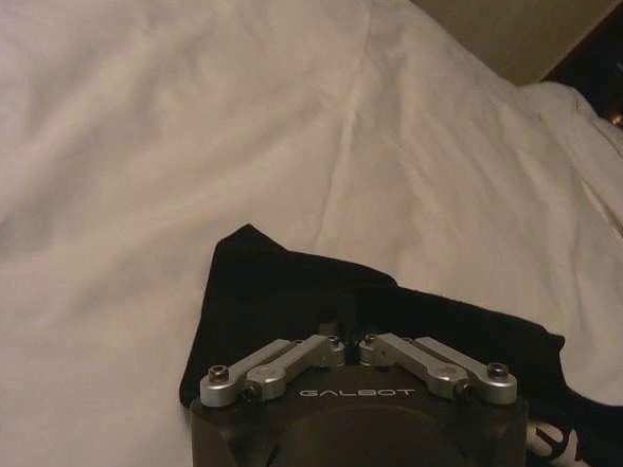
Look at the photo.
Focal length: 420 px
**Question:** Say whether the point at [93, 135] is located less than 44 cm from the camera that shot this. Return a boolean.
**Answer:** true

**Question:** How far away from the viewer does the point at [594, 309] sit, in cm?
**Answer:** That's 52 cm.

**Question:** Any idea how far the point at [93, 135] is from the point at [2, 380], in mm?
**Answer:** About 166 mm, straight-line.

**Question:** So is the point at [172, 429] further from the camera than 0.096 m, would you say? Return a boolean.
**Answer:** true

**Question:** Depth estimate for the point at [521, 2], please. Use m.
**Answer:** Somewhere near 2.77 m.

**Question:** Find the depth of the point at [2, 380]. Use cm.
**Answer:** Approximately 15 cm.

